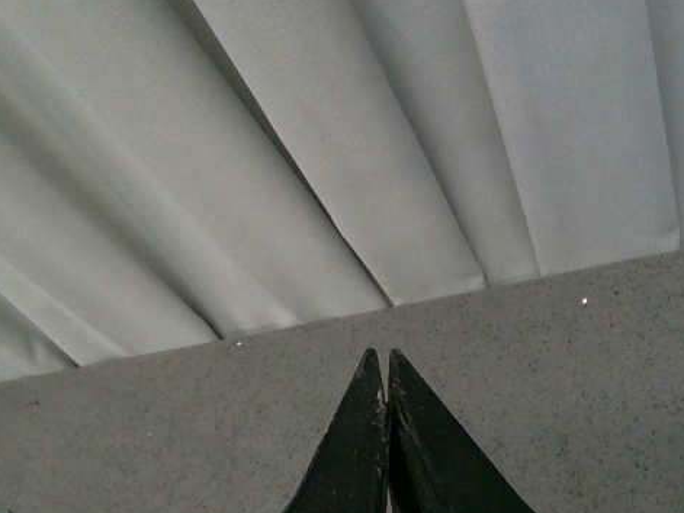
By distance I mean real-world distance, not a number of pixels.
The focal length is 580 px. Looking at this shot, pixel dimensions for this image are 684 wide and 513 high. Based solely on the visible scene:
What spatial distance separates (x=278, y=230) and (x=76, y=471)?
12.67 inches

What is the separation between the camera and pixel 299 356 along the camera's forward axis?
51.0cm

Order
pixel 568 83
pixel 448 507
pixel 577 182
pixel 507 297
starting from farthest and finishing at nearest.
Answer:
1. pixel 507 297
2. pixel 577 182
3. pixel 568 83
4. pixel 448 507

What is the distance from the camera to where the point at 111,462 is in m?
0.529

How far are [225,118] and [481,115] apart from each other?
0.521 ft

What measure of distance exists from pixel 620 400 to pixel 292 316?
0.272 meters

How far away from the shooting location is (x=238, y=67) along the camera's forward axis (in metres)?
0.309

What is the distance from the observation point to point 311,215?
416mm

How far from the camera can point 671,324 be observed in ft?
1.276

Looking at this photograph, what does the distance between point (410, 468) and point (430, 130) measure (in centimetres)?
32.9

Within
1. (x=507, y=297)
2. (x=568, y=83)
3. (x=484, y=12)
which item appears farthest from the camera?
(x=507, y=297)

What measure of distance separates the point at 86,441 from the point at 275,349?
21.4cm

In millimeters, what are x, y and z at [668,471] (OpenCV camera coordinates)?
(186, 123, 340)

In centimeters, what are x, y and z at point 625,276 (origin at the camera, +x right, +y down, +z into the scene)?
(20.4, 1.4, 42.5)

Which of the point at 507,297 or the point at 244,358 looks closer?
the point at 507,297

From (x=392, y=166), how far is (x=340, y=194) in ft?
0.127

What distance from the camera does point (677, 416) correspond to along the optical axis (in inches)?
13.98

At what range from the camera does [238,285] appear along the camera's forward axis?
51.6cm

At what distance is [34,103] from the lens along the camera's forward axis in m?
0.410

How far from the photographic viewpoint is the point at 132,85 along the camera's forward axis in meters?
0.335

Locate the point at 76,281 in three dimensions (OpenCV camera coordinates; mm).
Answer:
(-237, 22, 507)

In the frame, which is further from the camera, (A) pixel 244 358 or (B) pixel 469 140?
(A) pixel 244 358

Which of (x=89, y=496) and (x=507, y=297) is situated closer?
(x=507, y=297)
